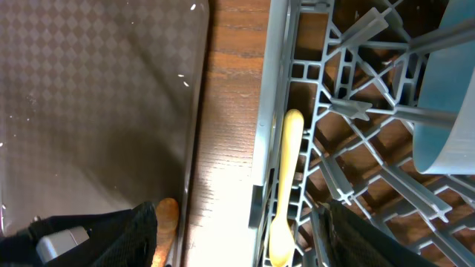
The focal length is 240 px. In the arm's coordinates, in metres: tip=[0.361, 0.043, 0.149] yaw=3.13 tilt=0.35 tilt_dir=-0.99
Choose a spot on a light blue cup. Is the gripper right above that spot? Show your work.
Light blue cup: at (454, 143)
Going straight down, the gripper lands at: (254, 174)
Error right in the image ≈ 0.092 m
Error up in the image ≈ 0.029 m
Image right, in the arm's axes = (cos(yaw), sin(yaw)) = (cos(3.13), sin(3.13)) = (-1.000, 0.012)
Image up, in the arm's axes = (-sin(yaw), cos(yaw)) = (-0.012, -1.000)
Move = error right × image right + error up × image up = 0.092 × (-1.000, 0.012) + 0.029 × (-0.012, -1.000) = (-0.092, -0.028) m
New position = tip + move = (0.361, 0.043) + (-0.092, -0.028) = (0.269, 0.015) m
Distance to move = √((-0.092)² + (-0.028)²) = 0.096 m
Lined up (within 0.02 m)? 0.096 ≥ 0.02, so no
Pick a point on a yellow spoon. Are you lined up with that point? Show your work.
Yellow spoon: at (280, 238)
Going straight down, the gripper lands at: (254, 174)
Error right in the image ≈ 0.017 m
Error up in the image ≈ -0.091 m
Image right, in the arm's axes = (cos(yaw), sin(yaw)) = (cos(3.13), sin(3.13)) = (-1.000, 0.012)
Image up, in the arm's axes = (-sin(yaw), cos(yaw)) = (-0.012, -1.000)
Move = error right × image right + error up × image up = 0.017 × (-1.000, 0.012) + (-0.091) × (-0.012, -1.000) = (-0.016, 0.091) m
New position = tip + move = (0.361, 0.043) + (-0.016, 0.091) = (0.345, 0.134) m
Distance to move = √((-0.016)² + 0.091²) = 0.092 m
Lined up (within 0.02 m)? 0.092 ≥ 0.02, so no
